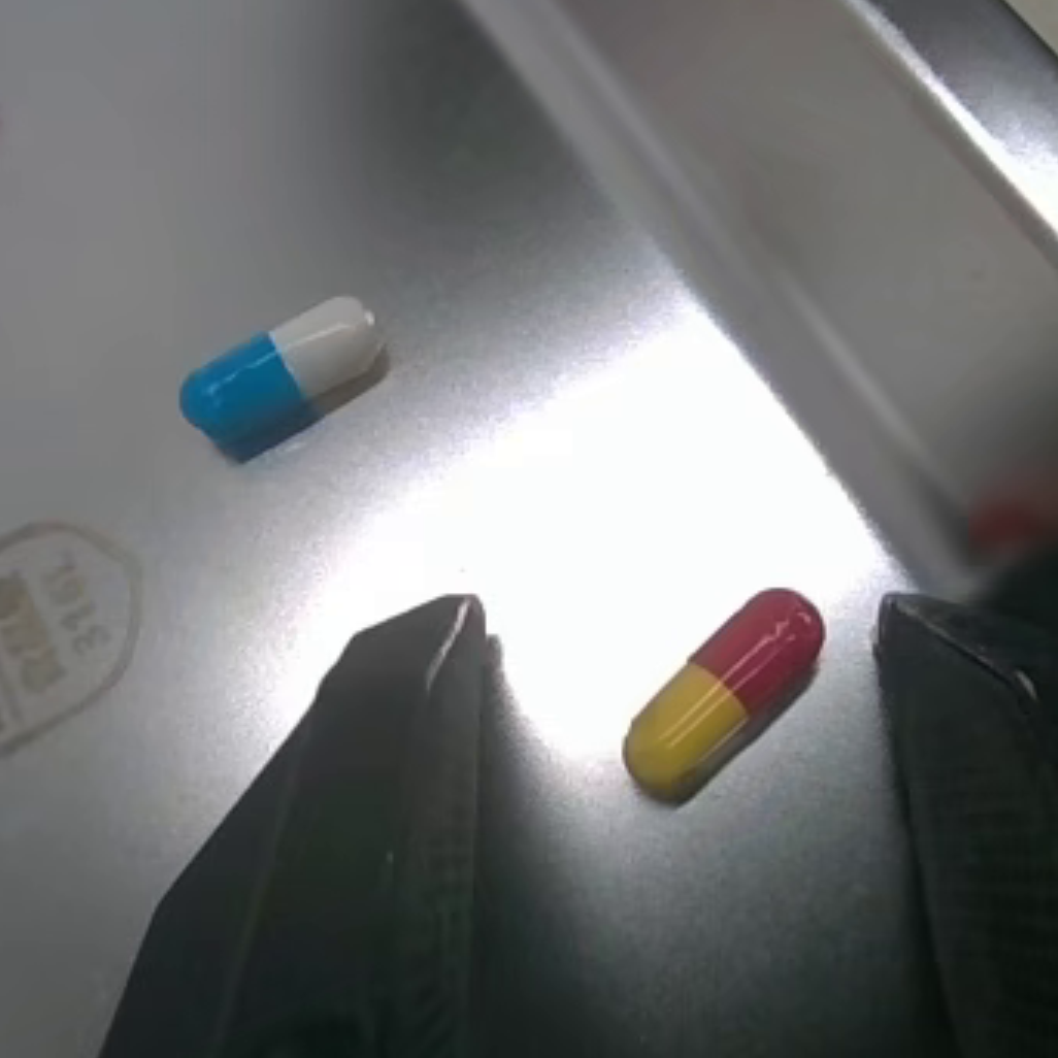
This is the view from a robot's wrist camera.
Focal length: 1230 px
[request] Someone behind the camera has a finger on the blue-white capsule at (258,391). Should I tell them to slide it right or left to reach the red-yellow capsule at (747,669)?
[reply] Right.
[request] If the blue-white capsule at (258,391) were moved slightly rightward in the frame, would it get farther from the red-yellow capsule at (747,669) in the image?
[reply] No.
